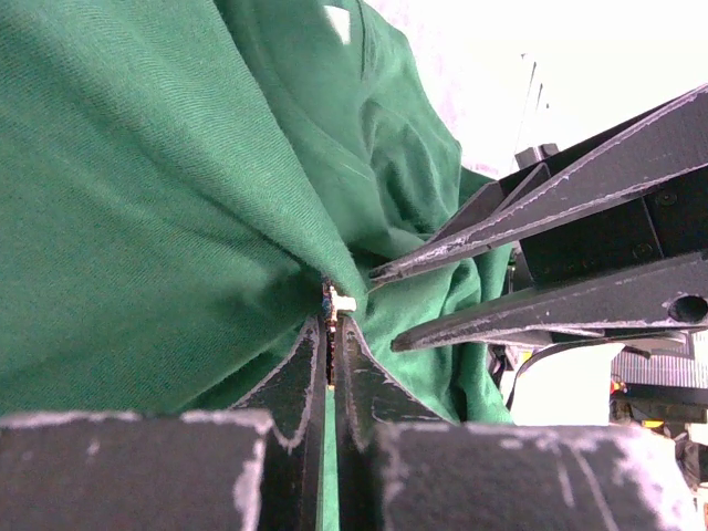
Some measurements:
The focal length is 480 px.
Need the closer of the surface at (381,253) and the surface at (527,377) to the camera. surface at (381,253)
Along the viewing direction, how far away is the surface at (20,330) in inches? Roughly is fine. Digits only. 4
Ranking the surface at (559,256) and the surface at (220,279) by distance from the camera, which comes out farther? surface at (559,256)
How far apart are the surface at (20,330) and the surface at (212,111) in real space, point to point in inches? Roughly is fine. Digits only. 3
Check whether the distance from the camera to the surface at (212,111) is below 2.5 in. No.
Can you measure the surface at (559,256) to the surface at (381,253) in inches? Roughly is fine. Digits only. 3
Depth to the surface at (301,262), please. [inches] Roughly is fine. Digits only. 6
